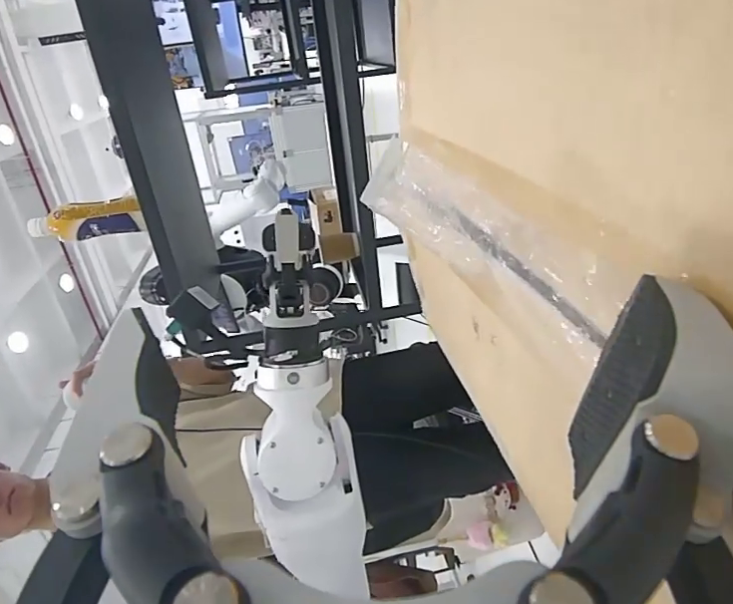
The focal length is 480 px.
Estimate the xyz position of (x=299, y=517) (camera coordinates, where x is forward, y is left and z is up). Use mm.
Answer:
(491, 64, -209)

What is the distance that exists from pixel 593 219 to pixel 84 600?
0.13 meters

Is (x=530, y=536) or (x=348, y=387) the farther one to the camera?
(x=530, y=536)

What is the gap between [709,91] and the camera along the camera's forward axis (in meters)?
0.08

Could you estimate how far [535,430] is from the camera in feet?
0.64

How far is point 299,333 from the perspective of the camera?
490 millimetres

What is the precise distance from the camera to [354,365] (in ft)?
3.22

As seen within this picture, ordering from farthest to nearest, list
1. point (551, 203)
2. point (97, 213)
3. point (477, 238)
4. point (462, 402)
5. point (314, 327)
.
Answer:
point (462, 402) → point (97, 213) → point (314, 327) → point (477, 238) → point (551, 203)

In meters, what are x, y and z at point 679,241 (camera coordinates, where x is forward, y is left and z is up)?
(0.096, -0.067, 0.012)

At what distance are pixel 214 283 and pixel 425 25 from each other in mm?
853

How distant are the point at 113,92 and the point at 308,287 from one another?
43.8 centimetres

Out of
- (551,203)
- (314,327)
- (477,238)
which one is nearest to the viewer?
(551,203)

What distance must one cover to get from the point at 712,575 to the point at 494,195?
13.3 cm

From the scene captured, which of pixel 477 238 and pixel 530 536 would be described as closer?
pixel 477 238

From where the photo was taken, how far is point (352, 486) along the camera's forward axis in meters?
0.52

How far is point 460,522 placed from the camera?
1.14 metres

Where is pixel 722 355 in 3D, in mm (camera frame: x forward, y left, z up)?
(77, -60, -10)

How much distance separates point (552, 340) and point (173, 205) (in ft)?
2.51

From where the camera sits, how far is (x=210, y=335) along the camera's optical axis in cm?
49.7

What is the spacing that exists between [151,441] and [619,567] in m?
0.07

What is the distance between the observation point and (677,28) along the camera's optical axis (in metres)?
0.09

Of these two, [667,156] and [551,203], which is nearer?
[667,156]

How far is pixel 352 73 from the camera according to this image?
71.9 cm
